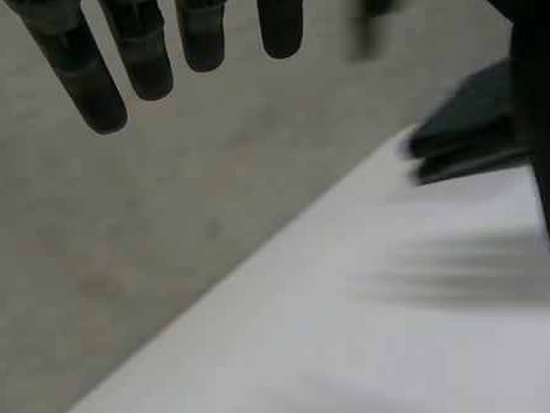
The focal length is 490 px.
How far is pixel (524, 263) away from pixel (241, 71) (meters)? Roughly is fine. Just the number.
Answer: 0.57
From the camera, how far is pixel (284, 286) (meters)? Roughly is fine. Just the number.
Answer: 0.56
Need the camera-distance difference: pixel (241, 71) minus pixel (524, 263). (in meters) Roughly is fine. Just the number.
Answer: 0.46
Depth reading at pixel (533, 357) (meters)? Roughly is fine. Just the number.
Answer: 0.26
am i right that pixel (8, 228) is further from camera than pixel (257, 126)
(yes/no)
Answer: no
